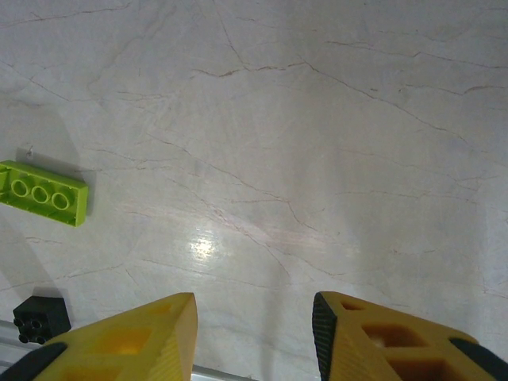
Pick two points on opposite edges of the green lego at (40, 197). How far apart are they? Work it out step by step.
Real span ≈ 3.4 cm
Edge pixels: (35, 214), (49, 170)
Span in the image = √((49 − 35)² + (214 − 170)²) = 46 px
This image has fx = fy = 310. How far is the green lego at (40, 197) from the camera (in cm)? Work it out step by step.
Depth = focal length × real span / span in the image = 310 × 3.4 / 46 = 22.9 cm
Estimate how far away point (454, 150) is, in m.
0.182
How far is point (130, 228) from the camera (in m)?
0.234
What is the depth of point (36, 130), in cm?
22.1
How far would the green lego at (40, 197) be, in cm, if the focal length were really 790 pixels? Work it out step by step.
Depth = focal length × real span / span in the image = 790 × 3.4 / 46 = 58.4 cm
